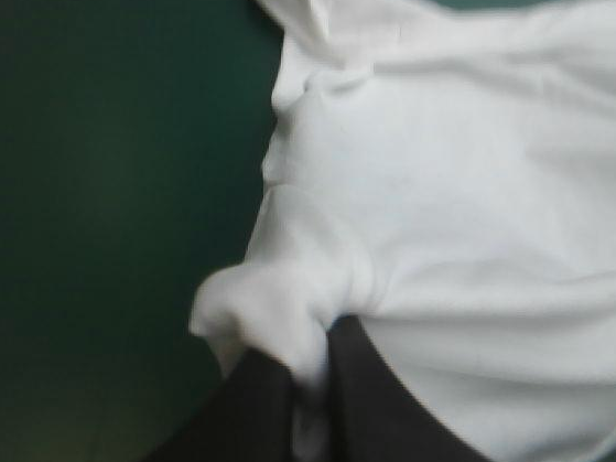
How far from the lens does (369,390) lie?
84 mm

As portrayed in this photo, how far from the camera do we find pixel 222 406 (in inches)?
3.15

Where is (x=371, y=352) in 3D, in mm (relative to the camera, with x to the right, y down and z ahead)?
(11, 21, 96)

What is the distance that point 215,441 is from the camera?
71mm

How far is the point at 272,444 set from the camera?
0.071m

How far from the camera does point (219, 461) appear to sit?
0.066 metres

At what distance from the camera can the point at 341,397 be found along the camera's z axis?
0.085 m

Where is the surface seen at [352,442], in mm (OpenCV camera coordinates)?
(6, 27, 72)

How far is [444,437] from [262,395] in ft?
0.087

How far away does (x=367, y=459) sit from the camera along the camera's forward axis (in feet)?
0.218

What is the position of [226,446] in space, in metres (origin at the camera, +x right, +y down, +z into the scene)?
(-0.010, 0.027, 0.070)

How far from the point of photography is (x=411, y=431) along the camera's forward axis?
7.3 cm

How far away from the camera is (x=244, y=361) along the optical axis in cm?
9.3
